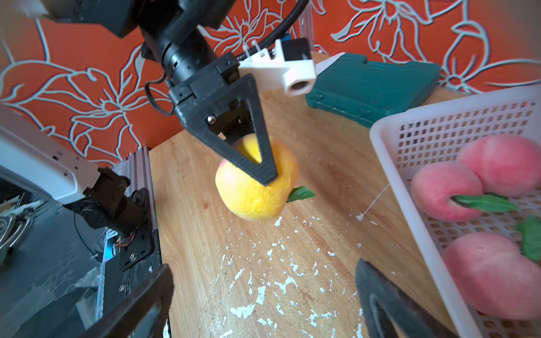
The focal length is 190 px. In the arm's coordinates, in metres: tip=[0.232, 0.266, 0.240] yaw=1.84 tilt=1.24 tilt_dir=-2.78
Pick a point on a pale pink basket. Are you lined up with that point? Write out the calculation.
Pale pink basket: pixel (389, 163)
Spot straight below the gripper: (310, 327)
Error right in the image ≈ 0.134 m
Error up in the image ≈ 0.141 m
Image right, in the arm's axes = (cos(yaw), sin(yaw)) = (cos(1.84), sin(1.84)) = (-0.266, 0.964)
Image up, in the arm's axes = (-sin(yaw), cos(yaw)) = (-0.964, -0.266)
Move = error right × image right + error up × image up = 0.134 × (-0.266, 0.964) + 0.141 × (-0.964, -0.266) = (-0.172, 0.092) m
Goal = tip + move = (0.232, 0.266) + (-0.172, 0.092) = (0.060, 0.358) m
Length of the move = √((-0.172)² + 0.092²) = 0.195 m
Lined up (within 0.02 m)? 0.195 ≥ 0.02, so no
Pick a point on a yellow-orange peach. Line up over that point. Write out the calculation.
Yellow-orange peach: pixel (255, 190)
Spot straight below the gripper: (310, 327)
Error right in the image ≈ -0.016 m
Error up in the image ≈ 0.067 m
Image right, in the arm's axes = (cos(yaw), sin(yaw)) = (cos(1.84), sin(1.84)) = (-0.266, 0.964)
Image up, in the arm's axes = (-sin(yaw), cos(yaw)) = (-0.964, -0.266)
Move = error right × image right + error up × image up = -0.016 × (-0.266, 0.964) + 0.067 × (-0.964, -0.266) = (-0.060, -0.033) m
Goal = tip + move = (0.232, 0.266) + (-0.060, -0.033) = (0.172, 0.233) m
Length of the move = √((-0.060)² + (-0.033)²) = 0.068 m
Lined up to begin with (within 0.02 m)? 0.068 ≥ 0.02, so no
